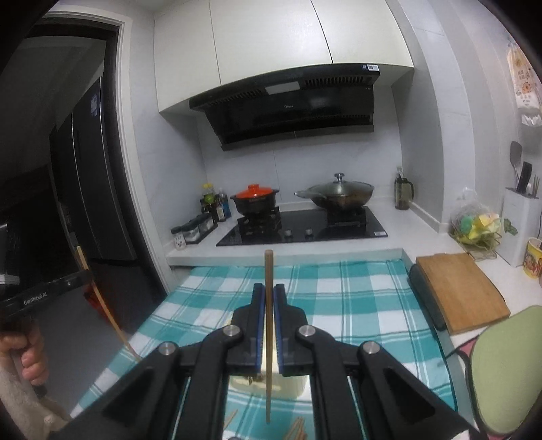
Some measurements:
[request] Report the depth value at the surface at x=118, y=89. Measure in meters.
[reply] Approx. 0.57 m.
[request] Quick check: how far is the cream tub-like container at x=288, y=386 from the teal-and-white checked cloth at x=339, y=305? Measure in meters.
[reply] Approx. 0.31 m.
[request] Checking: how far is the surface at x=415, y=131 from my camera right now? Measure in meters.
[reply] Approx. 0.74 m.
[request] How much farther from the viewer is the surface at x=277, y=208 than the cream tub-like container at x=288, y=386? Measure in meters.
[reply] Approx. 0.83 m.
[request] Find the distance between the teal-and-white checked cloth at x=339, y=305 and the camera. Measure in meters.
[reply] Approx. 0.54 m.
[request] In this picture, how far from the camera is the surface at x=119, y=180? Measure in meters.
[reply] Approx. 0.73 m.
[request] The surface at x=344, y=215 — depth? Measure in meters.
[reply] Approx. 0.90 m.
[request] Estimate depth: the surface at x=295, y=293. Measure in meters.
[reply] Approx. 0.63 m.
